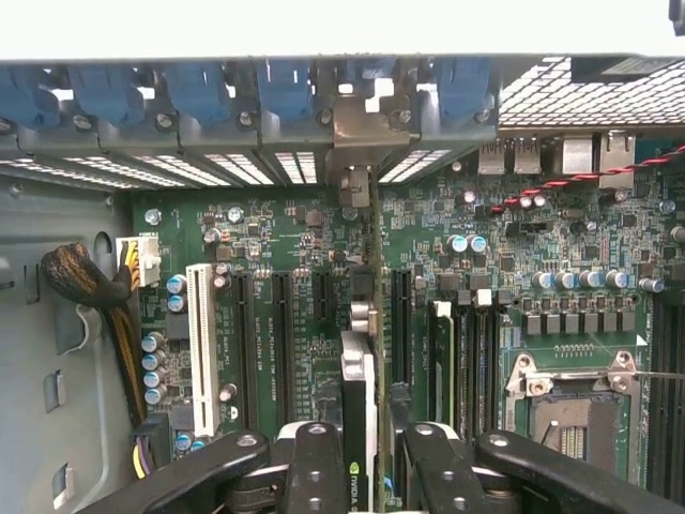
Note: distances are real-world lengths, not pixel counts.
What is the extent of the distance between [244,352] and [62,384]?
0.081 m

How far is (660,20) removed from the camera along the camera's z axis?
6.9 centimetres

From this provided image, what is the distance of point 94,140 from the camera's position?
0.351ft

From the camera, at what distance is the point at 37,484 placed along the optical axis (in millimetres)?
151

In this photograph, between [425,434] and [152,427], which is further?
[152,427]

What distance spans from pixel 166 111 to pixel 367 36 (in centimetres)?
6.2

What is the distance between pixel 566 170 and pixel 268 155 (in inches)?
5.66

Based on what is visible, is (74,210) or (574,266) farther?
(574,266)

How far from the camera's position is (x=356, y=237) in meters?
0.220

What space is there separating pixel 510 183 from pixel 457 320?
0.077 m

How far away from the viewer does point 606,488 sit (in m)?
0.081

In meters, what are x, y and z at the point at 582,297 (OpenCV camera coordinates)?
(0.131, 0.019, 0.226)

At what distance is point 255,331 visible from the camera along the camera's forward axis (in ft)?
0.723

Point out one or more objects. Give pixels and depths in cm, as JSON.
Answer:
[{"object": "blue retaining clips", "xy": [284, 91], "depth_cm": 9.7}, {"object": "motherboard", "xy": [288, 278], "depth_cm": 21.7}, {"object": "gpu", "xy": [358, 413], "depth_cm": 14.4}]

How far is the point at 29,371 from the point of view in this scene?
0.148 m

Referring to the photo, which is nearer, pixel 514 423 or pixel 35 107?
pixel 35 107

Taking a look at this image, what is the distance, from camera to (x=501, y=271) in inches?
8.82

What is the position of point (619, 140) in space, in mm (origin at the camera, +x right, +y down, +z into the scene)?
(128, -56, 192)
